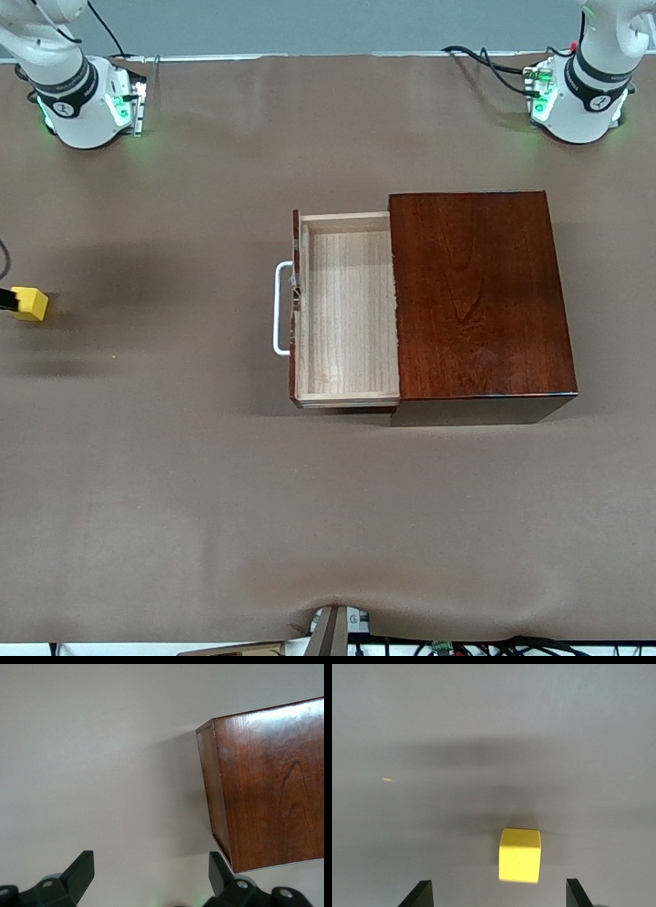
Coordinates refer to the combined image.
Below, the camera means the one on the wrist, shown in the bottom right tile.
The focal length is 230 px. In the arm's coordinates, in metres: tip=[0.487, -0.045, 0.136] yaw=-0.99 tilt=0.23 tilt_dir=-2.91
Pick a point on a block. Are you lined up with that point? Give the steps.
Block: pixel (519, 855)
Going straight down, the gripper lands at: (513, 810)
Gap right in the image ≈ 0.011 m
Gap up in the image ≈ -0.037 m
Image right, in the arm's axes = (cos(yaw), sin(yaw)) = (cos(-0.99), sin(-0.99)) = (0.549, -0.836)
Image up, in the arm's axes = (-sin(yaw), cos(yaw)) = (0.836, 0.549)
Move = gap right * image right + gap up * image up = 0.011 * (0.549, -0.836) + (-0.037) * (0.836, 0.549) = (-0.025, -0.030) m
Goal = tip + move = (0.487, -0.045) + (-0.025, -0.030) = (0.462, -0.075) m
Distance to move = sqrt((-0.025)^2 + (-0.030)^2) = 0.039 m
Lined up (within 0.02 m)? 0.039 >= 0.02, so no
